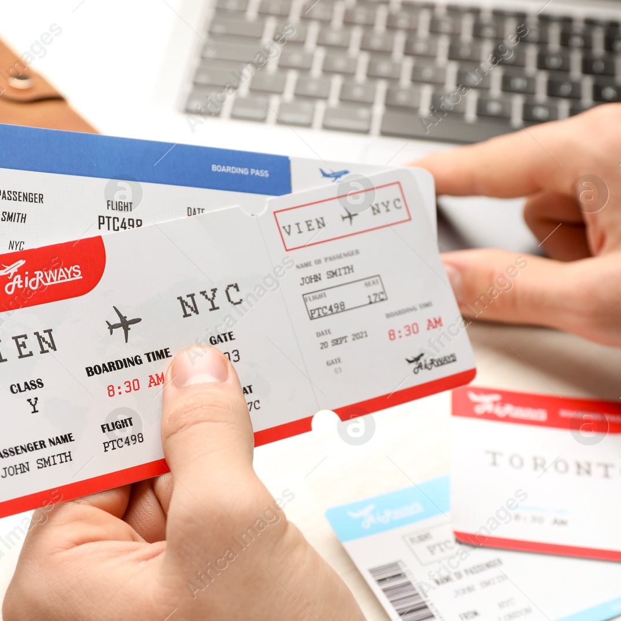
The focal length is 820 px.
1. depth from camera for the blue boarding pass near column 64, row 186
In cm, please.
26.6 centimeters
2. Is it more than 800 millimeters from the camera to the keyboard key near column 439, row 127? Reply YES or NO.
NO
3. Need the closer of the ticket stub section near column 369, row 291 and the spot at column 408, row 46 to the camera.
the ticket stub section near column 369, row 291
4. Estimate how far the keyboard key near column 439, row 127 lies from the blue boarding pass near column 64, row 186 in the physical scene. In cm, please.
19.5 centimeters
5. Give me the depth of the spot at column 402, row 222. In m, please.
0.280 meters
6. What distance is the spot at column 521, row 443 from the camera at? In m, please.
0.316 meters
